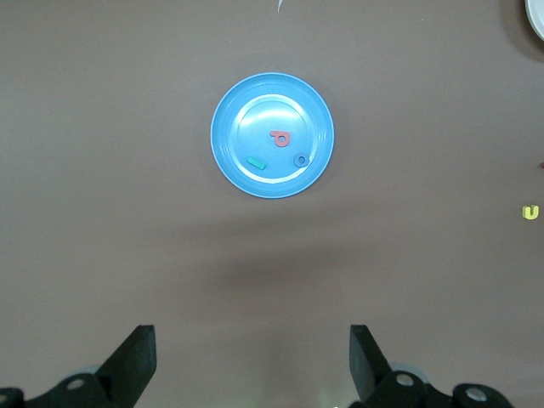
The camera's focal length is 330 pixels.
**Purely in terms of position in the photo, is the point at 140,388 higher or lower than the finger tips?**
lower

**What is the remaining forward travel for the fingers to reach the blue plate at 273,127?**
approx. 39.3 centimetres

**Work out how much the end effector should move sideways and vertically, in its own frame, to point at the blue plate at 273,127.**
0.7 centimetres right, 15.9 centimetres up

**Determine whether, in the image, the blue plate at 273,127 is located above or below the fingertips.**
above

